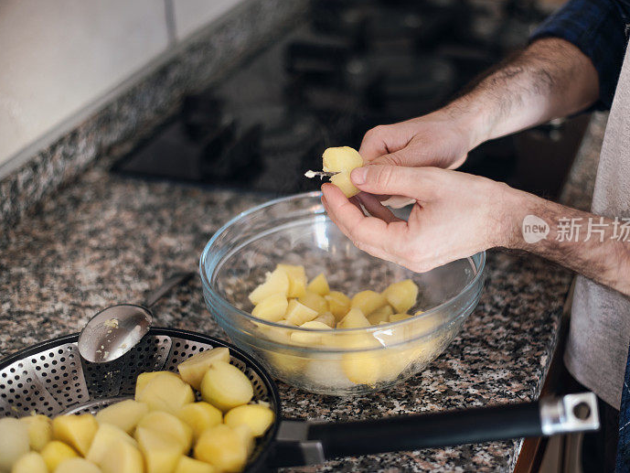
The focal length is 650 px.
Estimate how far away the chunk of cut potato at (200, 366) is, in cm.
74.1
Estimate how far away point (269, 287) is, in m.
0.912
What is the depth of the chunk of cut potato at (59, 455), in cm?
62.4
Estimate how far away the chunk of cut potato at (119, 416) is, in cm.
68.7
